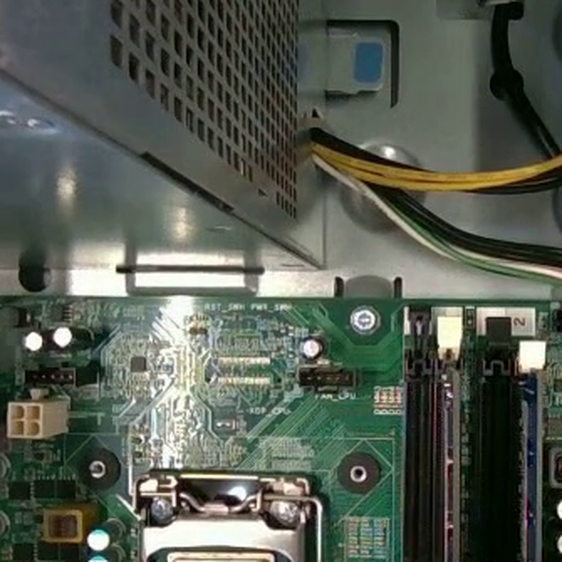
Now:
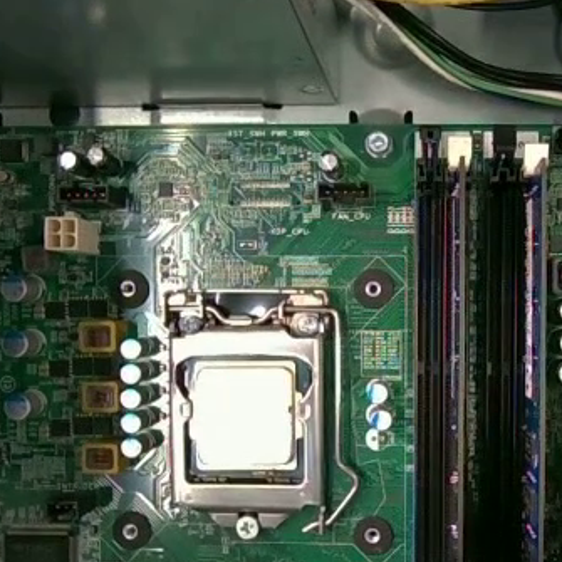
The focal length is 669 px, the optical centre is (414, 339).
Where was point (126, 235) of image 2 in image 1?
[97, 412]
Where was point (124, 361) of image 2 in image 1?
[92, 552]
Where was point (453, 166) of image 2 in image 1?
[443, 352]
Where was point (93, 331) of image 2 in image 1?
[59, 519]
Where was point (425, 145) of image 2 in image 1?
[414, 327]
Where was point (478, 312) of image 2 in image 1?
[470, 499]
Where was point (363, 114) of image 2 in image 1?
[349, 282]
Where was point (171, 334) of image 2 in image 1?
[143, 522]
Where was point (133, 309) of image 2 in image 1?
[103, 490]
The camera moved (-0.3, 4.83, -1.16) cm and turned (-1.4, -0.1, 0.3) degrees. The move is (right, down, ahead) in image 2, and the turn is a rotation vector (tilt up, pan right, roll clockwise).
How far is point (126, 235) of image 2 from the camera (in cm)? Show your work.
Same point in image 1: (97, 412)
Lens distortion: small
Without the rotation = (97, 412) rotated by (1.4, 0.1, -0.3) degrees = (100, 397)
Shift in y = 397 - 235 = 162 px
Pixels from centre = 397 - 339 = 58 px
Depth = (focal length * move down - pixels from centre * move ahead) / shift = (669 * 4.83 - 58 * (-1.16)) / 162 = (3231.27 - (-67.28)) / 162 = 3298.55 / 162 = 20.4 cm
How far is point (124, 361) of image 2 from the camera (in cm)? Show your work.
Same point in image 1: (92, 552)
Lens distortion: small
Without the rotation = (92, 552) rotated by (1.4, 0.1, -0.3) degrees = (97, 536)
Shift in y = 536 - 361 = 175 px
Pixels from centre = 536 - 339 = 197 px
Depth = (focal length * move down - pixels from centre * move ahead) / shift = (669 * 4.83 - 197 * (-1.16)) / 175 = (3231.27 - (-228.52)) / 175 = 3459.79 / 175 = 19.8 cm
